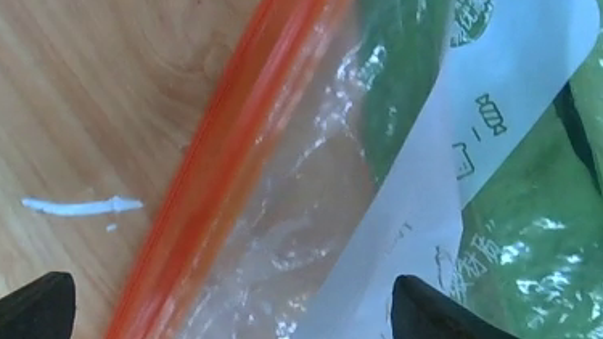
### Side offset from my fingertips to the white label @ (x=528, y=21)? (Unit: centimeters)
7.3 cm to the right

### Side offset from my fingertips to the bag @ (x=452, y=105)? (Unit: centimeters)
5.6 cm to the right

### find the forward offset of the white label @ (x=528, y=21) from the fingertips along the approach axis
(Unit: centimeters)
5.3 cm

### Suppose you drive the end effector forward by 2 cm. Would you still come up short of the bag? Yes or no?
yes

